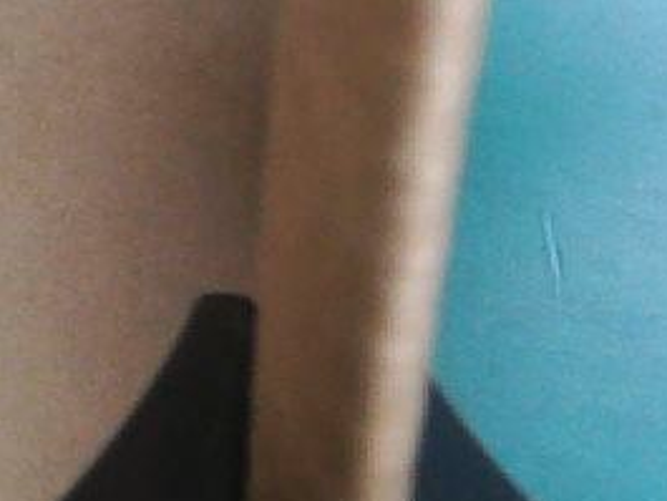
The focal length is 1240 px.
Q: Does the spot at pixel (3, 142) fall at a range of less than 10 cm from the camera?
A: no
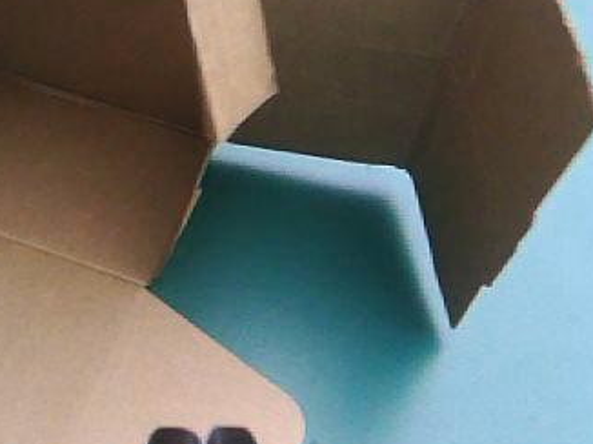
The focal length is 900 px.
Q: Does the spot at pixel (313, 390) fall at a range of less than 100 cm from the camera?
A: yes
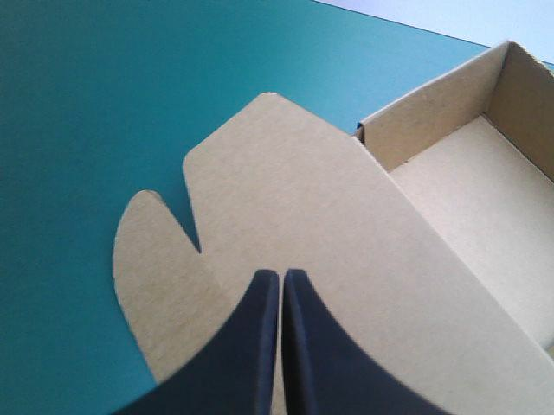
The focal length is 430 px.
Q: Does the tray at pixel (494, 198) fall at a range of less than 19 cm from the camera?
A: no
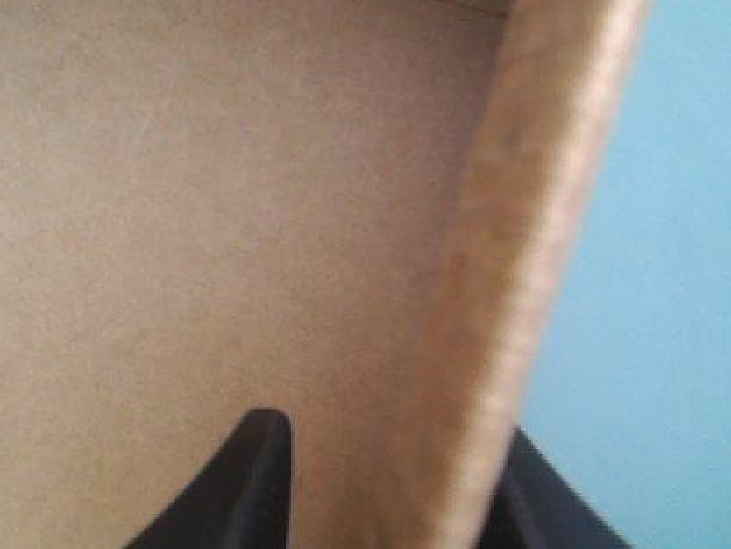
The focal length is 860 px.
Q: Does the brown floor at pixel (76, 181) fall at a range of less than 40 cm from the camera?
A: yes
